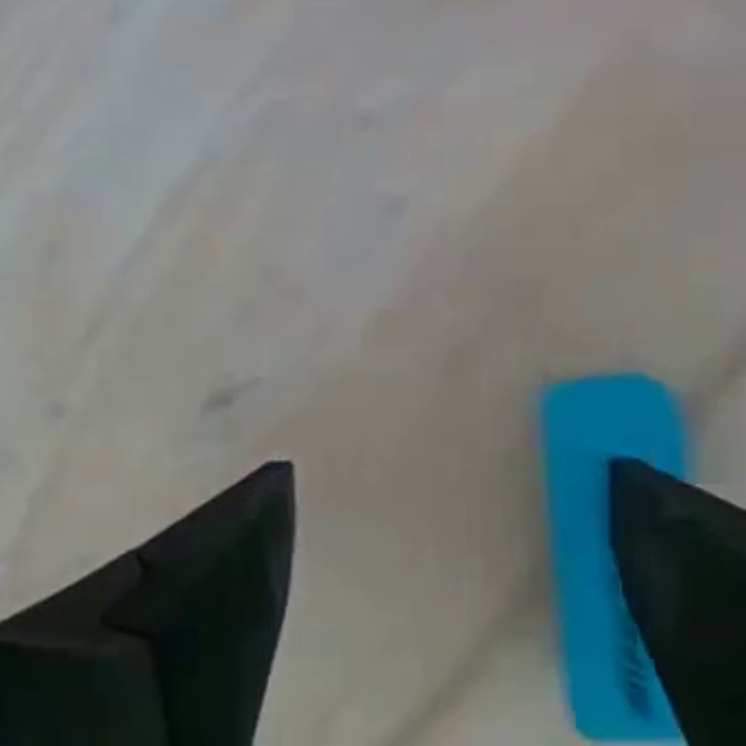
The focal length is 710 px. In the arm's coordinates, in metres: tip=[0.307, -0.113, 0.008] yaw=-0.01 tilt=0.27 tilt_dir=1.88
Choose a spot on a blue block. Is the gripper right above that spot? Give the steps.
Blue block: pixel (583, 518)
Going straight down, the gripper lands at: (446, 445)
Gap right in the picture ~ 0.024 m
Gap up in the picture ~ -0.010 m
Picture right, in the arm's axes = (cos(yaw), sin(yaw)) = (cos(-0.01), sin(-0.01)) = (1.000, -0.010)
Picture up, in the arm's axes = (-sin(yaw), cos(yaw)) = (0.010, 1.000)
Move = gap right * picture right + gap up * picture up = 0.024 * (1.000, -0.010) + (-0.010) * (0.010, 1.000) = (0.024, -0.010) m
Target = tip + move = (0.307, -0.113) + (0.024, -0.010) = (0.331, -0.123) m
Distance to move = sqrt(0.024**2 + (-0.010)**2) = 0.026 m
Lined up (within 0.02 m)? 0.026 >= 0.02, so no
